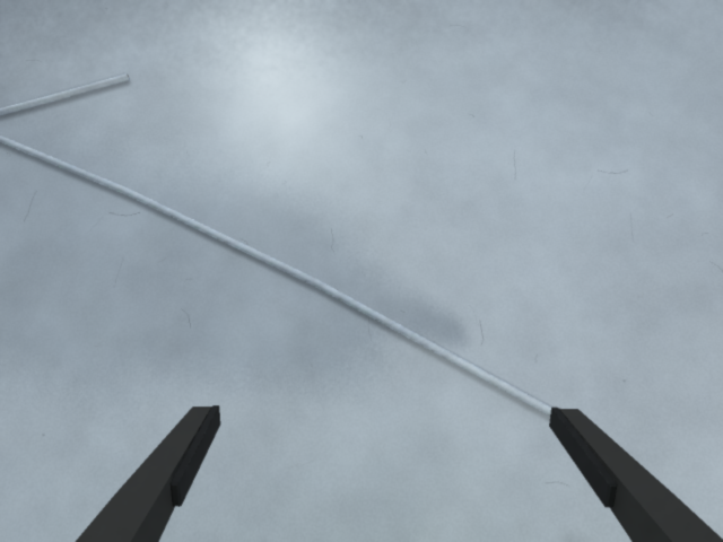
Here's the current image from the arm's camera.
(1) Depth-wise, the surface at (705,335) or the surface at (551,37): which comes first?
Solution: The surface at (705,335)
(2) Am I right that the surface at (247,20) is closer to the camera than the surface at (362,446), or not? Reply YES or NO.
Solution: NO
(3) Looking at this photo, would you say the surface at (682,133) is nearer to the camera than the surface at (641,394)? Reply YES or NO.
Solution: NO
